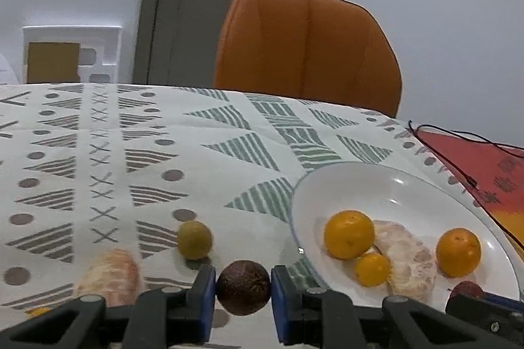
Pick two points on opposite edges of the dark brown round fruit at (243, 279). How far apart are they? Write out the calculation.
True size ≈ 2.1 cm
Edges: (243, 260), (243, 315)
Apparent size = 315 - 260 = 55 px
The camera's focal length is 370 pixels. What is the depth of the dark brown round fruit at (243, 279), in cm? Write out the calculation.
Distance = focal length × true size / apparent size = 370 × 2.1 / 55 = 14.1 cm
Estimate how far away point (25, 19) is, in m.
1.322
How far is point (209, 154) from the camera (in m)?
0.355
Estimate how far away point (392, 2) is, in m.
1.246
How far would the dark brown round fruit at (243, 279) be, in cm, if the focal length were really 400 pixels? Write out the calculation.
Distance = focal length × true size / apparent size = 400 × 2.1 / 55 = 15.3 cm
